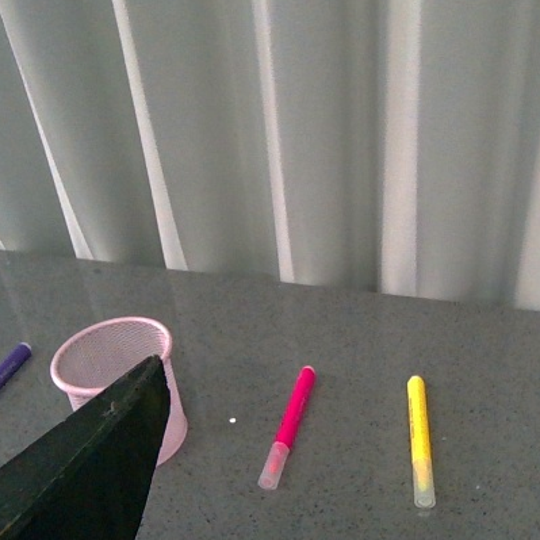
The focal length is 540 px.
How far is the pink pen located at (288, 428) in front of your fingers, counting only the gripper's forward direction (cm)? 25 centimetres.
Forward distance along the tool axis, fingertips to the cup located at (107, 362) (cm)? 27 centimetres.
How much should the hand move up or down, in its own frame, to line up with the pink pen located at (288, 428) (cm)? Down by 30 centimetres.
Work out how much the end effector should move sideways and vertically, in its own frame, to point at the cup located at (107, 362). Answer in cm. Left by 20 centimetres, down by 24 centimetres.
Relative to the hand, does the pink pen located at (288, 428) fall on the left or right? Left.
